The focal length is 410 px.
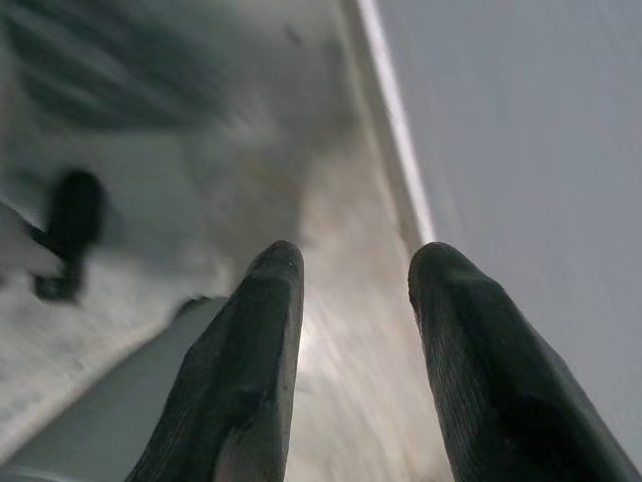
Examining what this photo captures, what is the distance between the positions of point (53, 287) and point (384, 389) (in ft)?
1.682

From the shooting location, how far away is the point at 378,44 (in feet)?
1.688

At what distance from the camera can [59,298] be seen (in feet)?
1.921

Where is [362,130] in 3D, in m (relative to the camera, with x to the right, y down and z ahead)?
(0.063, -0.158, 0.608)

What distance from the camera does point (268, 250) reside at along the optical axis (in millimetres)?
93

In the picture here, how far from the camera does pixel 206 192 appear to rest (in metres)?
0.594

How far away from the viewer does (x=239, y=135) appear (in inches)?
23.35

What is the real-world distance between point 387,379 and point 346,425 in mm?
96

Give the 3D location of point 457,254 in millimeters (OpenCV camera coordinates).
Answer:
(31, 4, 90)

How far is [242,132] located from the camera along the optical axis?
59.3cm

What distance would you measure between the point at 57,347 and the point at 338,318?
413 mm

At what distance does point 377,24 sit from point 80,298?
0.556 m

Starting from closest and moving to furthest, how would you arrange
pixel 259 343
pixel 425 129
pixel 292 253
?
1. pixel 259 343
2. pixel 292 253
3. pixel 425 129

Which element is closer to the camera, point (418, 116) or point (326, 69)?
point (418, 116)

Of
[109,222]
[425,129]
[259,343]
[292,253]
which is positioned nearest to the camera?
[259,343]

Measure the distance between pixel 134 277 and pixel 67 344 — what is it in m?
0.138

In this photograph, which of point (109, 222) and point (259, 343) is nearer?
point (259, 343)

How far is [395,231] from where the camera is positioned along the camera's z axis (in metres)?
0.619

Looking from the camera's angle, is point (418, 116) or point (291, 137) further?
point (291, 137)

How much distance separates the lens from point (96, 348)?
1.945ft

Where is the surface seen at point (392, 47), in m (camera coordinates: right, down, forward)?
(0.087, -0.227, 0.488)

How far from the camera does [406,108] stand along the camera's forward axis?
1.651 feet

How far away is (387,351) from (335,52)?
0.456 metres
